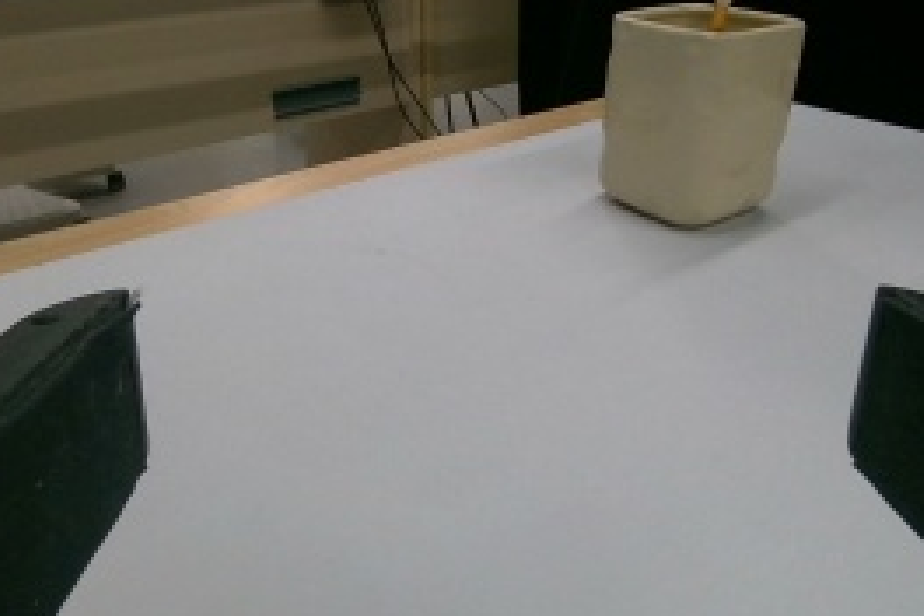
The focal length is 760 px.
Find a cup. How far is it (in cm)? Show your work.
Position in the image: (698, 92)
Edge pixels: (608, 105), (785, 126)
Span in the image = √((785 − 608)² + (126 − 105)²) = 178 px
Actual span ≈ 9.6 cm
Depth = focal length × actual span / span in the image = 760 × 9.6 / 178 = 41.0 cm
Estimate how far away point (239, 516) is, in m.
0.239
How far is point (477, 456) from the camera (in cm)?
26.1
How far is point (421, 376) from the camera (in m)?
0.306
